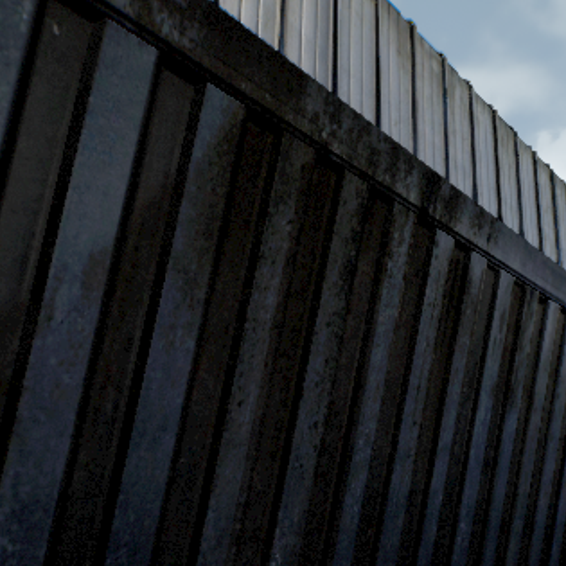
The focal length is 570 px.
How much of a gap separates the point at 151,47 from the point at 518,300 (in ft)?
7.32

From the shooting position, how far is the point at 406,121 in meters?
13.8

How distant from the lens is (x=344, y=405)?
205 cm

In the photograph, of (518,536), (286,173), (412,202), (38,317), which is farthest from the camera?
(518,536)

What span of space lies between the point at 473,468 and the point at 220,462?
1.53 meters

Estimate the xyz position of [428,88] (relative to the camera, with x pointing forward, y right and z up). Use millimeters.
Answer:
(14943, 3619, 4710)

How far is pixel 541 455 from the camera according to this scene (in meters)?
3.23

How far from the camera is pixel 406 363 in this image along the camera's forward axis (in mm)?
2308

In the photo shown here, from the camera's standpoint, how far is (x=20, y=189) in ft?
4.30

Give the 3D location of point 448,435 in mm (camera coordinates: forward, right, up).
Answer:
(2502, 739, -688)

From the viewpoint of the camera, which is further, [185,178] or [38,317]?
[185,178]

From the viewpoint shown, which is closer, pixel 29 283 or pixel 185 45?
pixel 29 283

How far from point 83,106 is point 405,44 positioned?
1450 centimetres

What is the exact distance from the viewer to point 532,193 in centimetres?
1892

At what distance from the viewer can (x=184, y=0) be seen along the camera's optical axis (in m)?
1.57

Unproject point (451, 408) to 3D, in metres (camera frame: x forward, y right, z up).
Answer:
(2.52, 0.76, -0.57)

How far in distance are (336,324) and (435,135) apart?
13723 millimetres

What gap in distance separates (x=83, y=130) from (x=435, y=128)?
14.5 metres

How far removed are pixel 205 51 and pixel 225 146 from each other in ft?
0.80

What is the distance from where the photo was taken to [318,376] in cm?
194

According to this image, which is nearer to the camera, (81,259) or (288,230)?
(81,259)

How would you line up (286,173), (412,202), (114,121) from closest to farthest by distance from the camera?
(114,121) → (286,173) → (412,202)

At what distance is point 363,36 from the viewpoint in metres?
13.2
